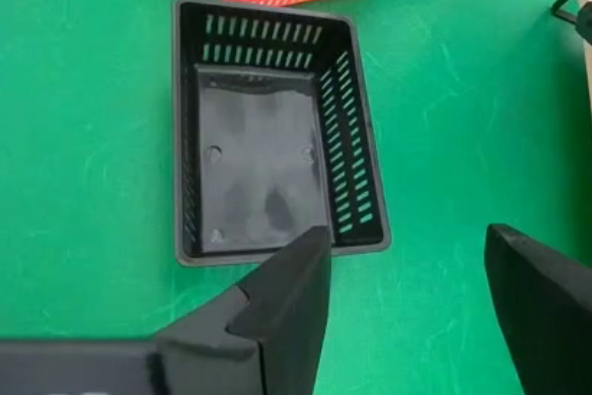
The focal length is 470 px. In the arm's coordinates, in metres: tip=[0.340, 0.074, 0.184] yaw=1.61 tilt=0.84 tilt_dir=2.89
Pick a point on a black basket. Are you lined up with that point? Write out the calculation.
Black basket: pixel (271, 147)
Spot straight below the gripper: (280, 324)
Error right in the picture ≈ -0.015 m
Error up in the picture ≈ 0.111 m
Picture right, in the arm's axes = (cos(yaw), sin(yaw)) = (cos(1.61), sin(1.61)) = (-0.039, 0.999)
Picture up, in the arm's axes = (-sin(yaw), cos(yaw)) = (-0.999, -0.039)
Move = error right · picture right + error up · picture up = -0.015 · (-0.039, 0.999) + 0.111 · (-0.999, -0.039) = (-0.110, -0.019) m
New position = tip + move = (0.340, 0.074) + (-0.110, -0.019) = (0.230, 0.055) m
Distance to move = √((-0.110)² + (-0.019)²) = 0.112 m
Lined up (within 0.02 m)? 0.112 ≥ 0.02, so no
